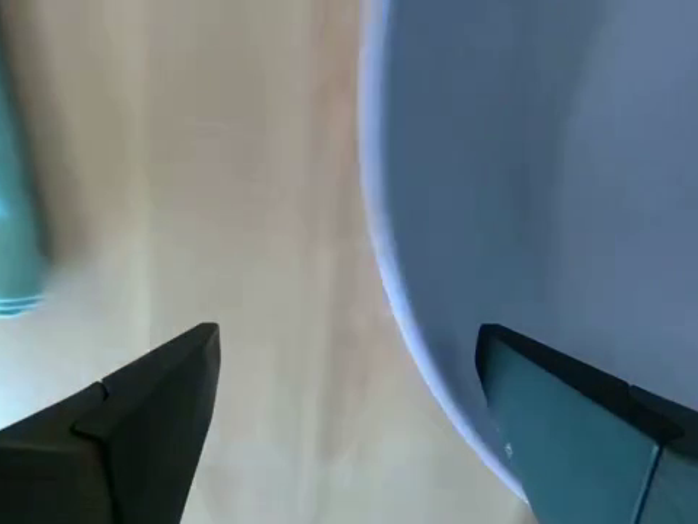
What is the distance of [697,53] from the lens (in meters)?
0.10

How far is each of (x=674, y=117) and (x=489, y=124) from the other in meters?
0.04

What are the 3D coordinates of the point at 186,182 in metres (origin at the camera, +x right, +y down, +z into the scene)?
(-0.048, -0.024, 0.137)

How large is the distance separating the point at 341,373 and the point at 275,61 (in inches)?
3.78

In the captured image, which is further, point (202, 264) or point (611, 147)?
point (202, 264)

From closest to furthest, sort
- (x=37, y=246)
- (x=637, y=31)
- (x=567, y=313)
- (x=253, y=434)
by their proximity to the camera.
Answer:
(x=637, y=31), (x=567, y=313), (x=37, y=246), (x=253, y=434)

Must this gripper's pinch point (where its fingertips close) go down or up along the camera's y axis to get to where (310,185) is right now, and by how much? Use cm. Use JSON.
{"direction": "up", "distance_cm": 4.1}

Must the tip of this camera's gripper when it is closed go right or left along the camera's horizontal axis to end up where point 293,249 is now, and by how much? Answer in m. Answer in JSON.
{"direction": "left", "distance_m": 0.019}

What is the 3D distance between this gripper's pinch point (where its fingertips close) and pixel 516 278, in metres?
0.04

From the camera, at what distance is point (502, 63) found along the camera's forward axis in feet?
0.35

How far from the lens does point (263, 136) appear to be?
0.420 ft

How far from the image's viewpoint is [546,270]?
0.12 meters

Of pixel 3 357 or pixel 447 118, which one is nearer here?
pixel 447 118

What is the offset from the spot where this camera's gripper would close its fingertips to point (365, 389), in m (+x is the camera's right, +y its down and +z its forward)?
(0.003, 0.022, 0.046)

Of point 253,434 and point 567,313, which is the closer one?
point 567,313

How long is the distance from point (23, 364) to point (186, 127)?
5.03 inches

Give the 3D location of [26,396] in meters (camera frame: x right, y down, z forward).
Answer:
(-0.137, 0.057, 0.188)

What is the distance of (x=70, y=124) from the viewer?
0.445 feet

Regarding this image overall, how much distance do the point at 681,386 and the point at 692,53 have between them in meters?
0.08

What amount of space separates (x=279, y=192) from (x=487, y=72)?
6.1 cm

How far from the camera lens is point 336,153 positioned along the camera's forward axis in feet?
0.41

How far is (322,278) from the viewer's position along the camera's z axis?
0.466 ft

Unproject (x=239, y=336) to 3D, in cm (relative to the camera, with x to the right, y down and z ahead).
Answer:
(-3.7, 2.5, 15.6)

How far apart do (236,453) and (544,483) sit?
12.8cm

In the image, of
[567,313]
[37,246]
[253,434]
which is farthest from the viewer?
[253,434]

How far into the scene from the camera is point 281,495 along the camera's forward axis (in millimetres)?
185

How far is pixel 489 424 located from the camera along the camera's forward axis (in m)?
0.12
